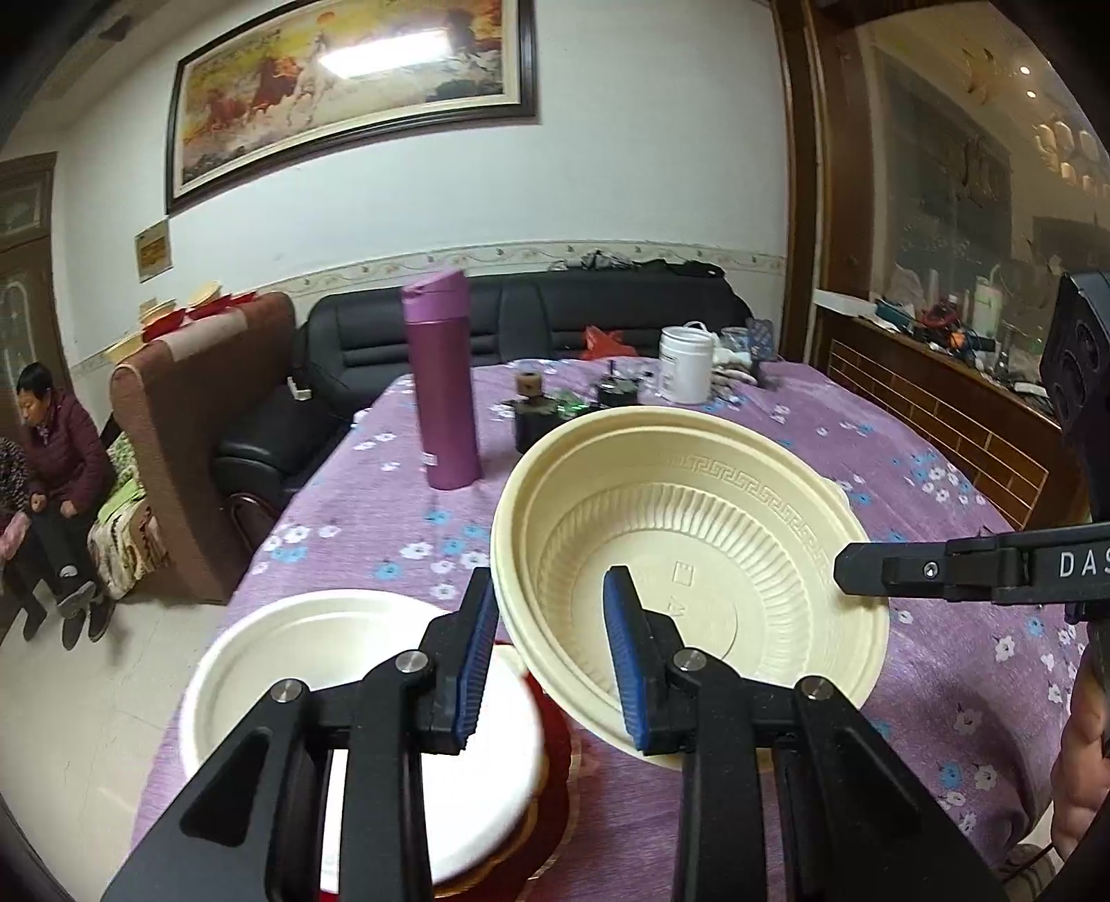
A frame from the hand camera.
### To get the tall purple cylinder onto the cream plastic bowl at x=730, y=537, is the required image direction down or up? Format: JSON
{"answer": "down"}

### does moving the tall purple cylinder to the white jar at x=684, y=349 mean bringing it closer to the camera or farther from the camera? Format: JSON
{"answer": "farther"}

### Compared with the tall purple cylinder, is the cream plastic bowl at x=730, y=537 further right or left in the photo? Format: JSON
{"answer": "right"}

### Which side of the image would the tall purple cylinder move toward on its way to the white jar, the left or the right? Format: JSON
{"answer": "right"}

